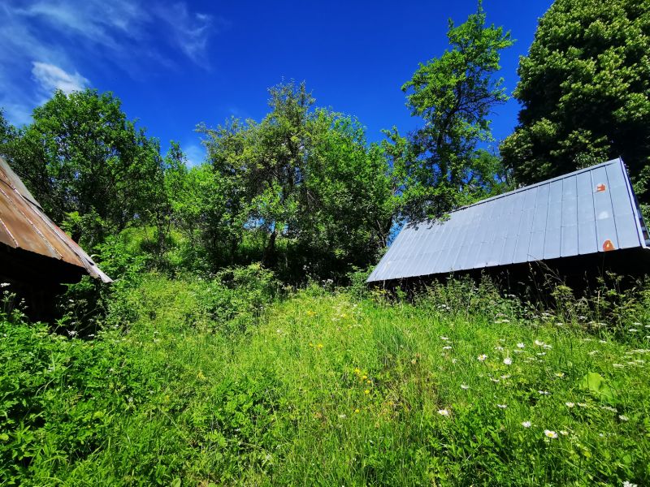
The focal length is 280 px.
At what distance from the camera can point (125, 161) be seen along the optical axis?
55.9 feet

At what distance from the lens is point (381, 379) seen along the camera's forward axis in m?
3.62

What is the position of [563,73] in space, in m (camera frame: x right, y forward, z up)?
(13.31, 15.77, 9.50)

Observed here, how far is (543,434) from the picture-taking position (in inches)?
86.1

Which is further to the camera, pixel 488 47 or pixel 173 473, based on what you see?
pixel 488 47

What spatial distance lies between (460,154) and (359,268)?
930cm

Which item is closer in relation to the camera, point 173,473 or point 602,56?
point 173,473

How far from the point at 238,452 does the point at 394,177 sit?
15.8 meters

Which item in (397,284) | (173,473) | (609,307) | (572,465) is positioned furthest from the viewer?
(397,284)

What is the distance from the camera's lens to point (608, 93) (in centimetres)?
1426

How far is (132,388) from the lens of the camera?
10.6 ft

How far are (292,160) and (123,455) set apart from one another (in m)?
15.1

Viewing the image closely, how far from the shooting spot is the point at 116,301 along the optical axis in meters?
7.35

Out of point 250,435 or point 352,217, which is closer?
point 250,435

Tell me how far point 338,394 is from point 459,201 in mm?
14684

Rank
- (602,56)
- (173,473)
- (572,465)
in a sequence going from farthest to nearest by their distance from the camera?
1. (602,56)
2. (173,473)
3. (572,465)

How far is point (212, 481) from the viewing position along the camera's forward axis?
8.35ft

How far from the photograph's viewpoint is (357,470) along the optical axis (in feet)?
7.54

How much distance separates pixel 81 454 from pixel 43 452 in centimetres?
28

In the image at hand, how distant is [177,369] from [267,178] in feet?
43.3

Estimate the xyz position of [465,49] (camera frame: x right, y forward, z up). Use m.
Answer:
(7.66, 15.34, 10.53)

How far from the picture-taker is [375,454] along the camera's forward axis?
7.42ft

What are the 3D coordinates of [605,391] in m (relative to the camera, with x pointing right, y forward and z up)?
(2.57, 2.58, -1.36)
